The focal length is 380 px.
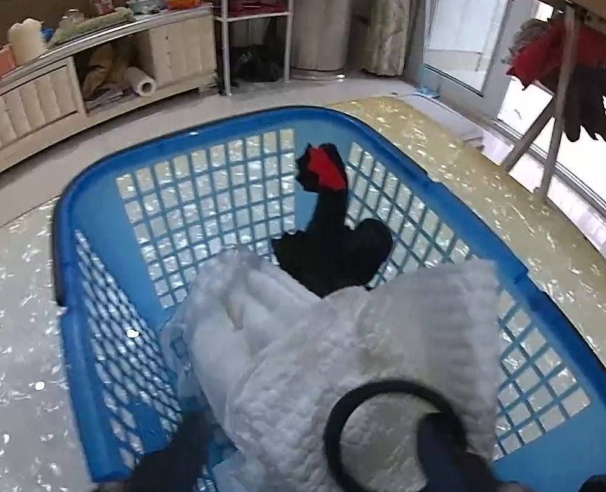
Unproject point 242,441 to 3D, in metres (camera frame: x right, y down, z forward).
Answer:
(-0.022, 0.067, 0.116)

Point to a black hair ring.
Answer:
(388, 445)

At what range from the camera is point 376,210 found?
0.725ft

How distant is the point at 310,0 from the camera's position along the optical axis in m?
1.450

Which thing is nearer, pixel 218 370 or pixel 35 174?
pixel 218 370

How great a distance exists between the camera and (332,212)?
0.213 metres

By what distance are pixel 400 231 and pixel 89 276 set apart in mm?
163

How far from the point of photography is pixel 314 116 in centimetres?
22.9

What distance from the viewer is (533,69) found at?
551 millimetres

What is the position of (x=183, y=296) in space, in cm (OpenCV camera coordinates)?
(-8.7, 3.5, 26.1)

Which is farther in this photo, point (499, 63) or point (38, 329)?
point (499, 63)

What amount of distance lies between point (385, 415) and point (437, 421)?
19mm

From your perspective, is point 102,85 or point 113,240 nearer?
point 113,240

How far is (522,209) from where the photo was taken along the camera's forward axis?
15.56 inches

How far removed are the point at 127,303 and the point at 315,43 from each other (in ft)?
5.702

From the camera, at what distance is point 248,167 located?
232 mm

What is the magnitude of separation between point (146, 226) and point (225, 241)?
2.30 inches

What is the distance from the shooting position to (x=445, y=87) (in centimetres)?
171.8

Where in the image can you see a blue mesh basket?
(427, 195)
